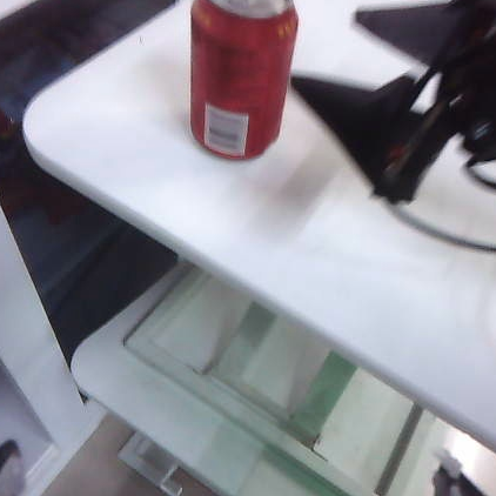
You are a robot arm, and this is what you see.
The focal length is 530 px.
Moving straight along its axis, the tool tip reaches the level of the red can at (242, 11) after 26.0 cm.
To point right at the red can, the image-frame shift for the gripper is up.
